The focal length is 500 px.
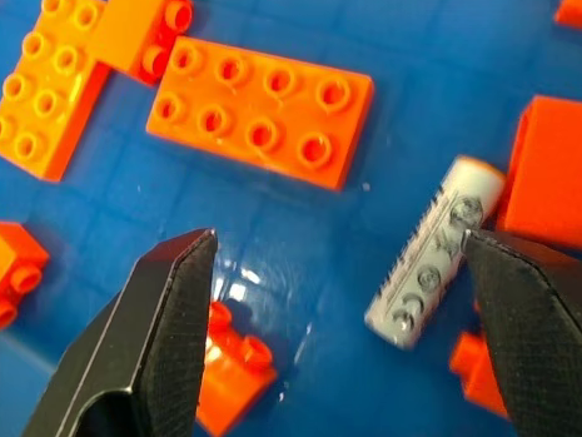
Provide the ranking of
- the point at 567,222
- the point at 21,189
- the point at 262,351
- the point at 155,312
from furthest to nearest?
the point at 21,189 > the point at 262,351 > the point at 567,222 > the point at 155,312

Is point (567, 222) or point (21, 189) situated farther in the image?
point (21, 189)

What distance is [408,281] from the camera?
4.83 inches

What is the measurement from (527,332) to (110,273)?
4.89 inches

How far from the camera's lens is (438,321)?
128 millimetres

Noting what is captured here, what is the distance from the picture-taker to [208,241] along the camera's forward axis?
96 mm

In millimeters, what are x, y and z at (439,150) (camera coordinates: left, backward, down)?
(-39, -133, -18)

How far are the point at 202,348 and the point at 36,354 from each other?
101 mm

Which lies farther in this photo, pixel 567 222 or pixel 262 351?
pixel 262 351

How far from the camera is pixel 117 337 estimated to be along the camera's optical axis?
65 millimetres

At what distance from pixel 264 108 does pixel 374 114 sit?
31 millimetres

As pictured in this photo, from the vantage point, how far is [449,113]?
13.4 centimetres

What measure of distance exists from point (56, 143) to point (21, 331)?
6.6 centimetres

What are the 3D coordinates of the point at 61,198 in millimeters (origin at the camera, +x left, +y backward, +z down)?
(80, -167, -7)

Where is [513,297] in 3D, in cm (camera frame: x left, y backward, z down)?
(-3.7, -8.5, 1.3)

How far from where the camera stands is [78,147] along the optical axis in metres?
0.168

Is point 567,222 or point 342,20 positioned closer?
point 567,222

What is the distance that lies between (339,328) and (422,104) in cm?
6.5

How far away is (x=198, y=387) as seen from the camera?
8.3 cm

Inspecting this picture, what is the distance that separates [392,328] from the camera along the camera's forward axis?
0.122 meters

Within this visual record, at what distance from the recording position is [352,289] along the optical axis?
136mm

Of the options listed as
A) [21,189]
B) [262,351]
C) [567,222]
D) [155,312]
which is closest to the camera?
[155,312]

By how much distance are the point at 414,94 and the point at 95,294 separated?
0.117 m
